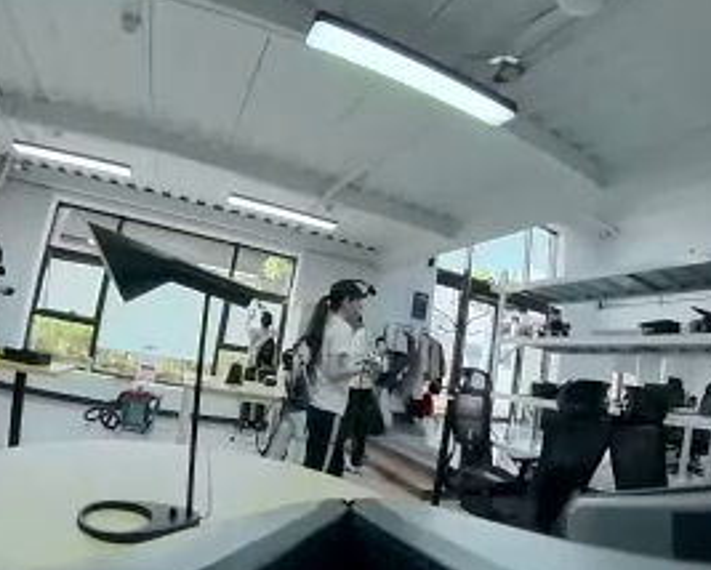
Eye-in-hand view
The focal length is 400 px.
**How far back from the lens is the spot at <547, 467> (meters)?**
approximately 1.482 meters

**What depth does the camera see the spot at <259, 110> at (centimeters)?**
approximately 268.1 centimeters

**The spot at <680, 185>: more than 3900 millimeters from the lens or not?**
no

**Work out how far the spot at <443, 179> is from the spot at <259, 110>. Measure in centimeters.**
approximately 161.7 centimeters

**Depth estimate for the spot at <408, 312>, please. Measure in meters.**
approximately 5.426 meters

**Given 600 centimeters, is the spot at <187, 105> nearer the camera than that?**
yes

